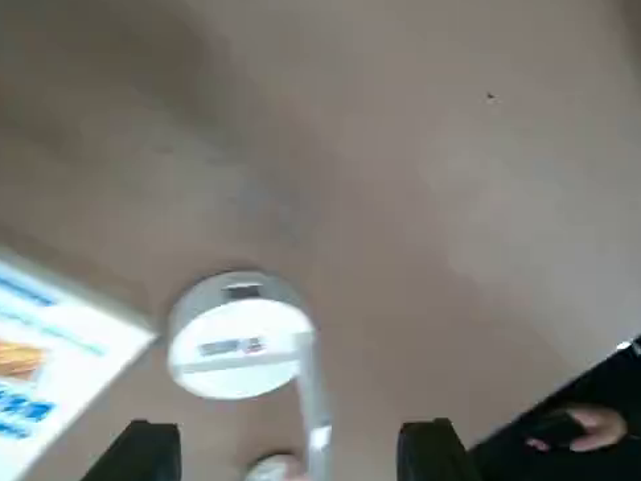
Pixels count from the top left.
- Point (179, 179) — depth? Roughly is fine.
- Somewhere near 36 cm.
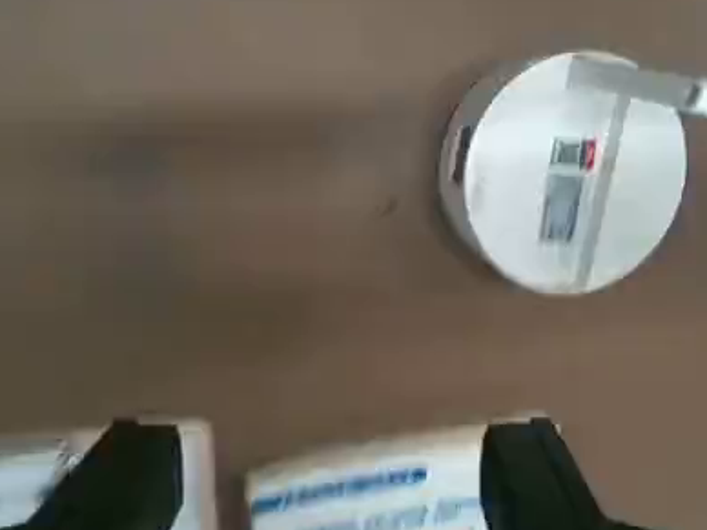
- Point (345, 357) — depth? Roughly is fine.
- Somewhere near 37 cm.
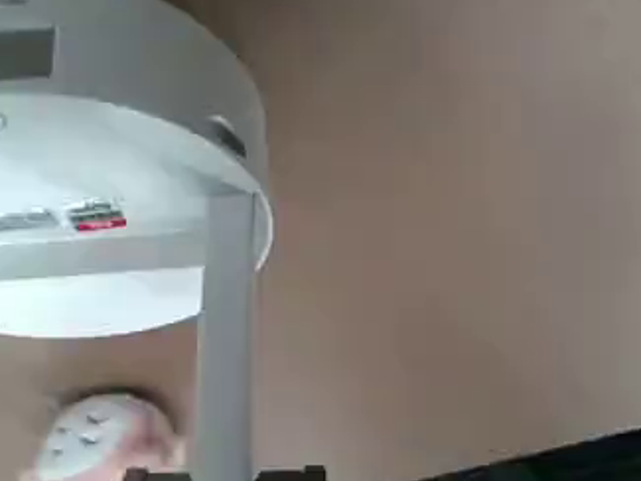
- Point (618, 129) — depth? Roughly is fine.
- Somewhere near 29 cm.
